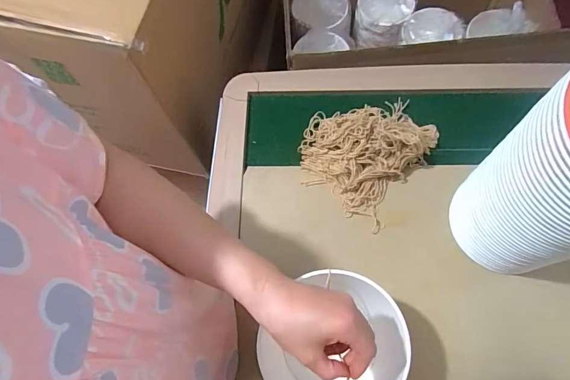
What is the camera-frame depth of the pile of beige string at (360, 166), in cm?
58.3
